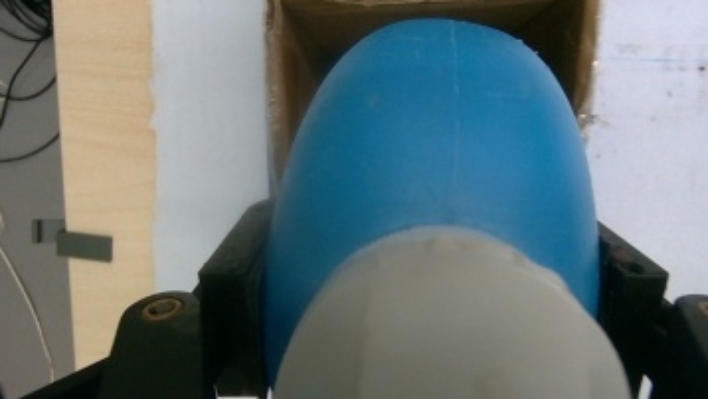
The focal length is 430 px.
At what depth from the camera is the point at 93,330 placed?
14.03 inches

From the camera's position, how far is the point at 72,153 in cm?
33.7

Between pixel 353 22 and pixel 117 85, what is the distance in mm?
252

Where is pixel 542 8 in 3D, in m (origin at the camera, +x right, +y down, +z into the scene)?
(0.063, -0.064, 0.140)

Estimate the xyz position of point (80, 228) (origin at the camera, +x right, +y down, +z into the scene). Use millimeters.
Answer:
(-217, 23, 345)

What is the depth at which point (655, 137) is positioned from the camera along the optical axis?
0.281m

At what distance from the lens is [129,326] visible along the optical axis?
2.58 inches

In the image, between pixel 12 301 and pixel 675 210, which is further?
pixel 12 301

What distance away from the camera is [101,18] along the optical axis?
32.0 centimetres

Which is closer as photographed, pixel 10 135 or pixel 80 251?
pixel 80 251

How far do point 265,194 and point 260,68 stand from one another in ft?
0.293

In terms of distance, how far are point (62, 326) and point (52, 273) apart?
141 millimetres

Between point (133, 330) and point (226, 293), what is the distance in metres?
0.015

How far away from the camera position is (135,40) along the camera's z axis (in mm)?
320

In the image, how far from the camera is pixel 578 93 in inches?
4.88

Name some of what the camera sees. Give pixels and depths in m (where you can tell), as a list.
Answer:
- pale grey cap (443, 255)
- cardboard box (289, 79): 0.143 m

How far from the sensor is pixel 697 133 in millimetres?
278

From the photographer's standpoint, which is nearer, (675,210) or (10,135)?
(675,210)
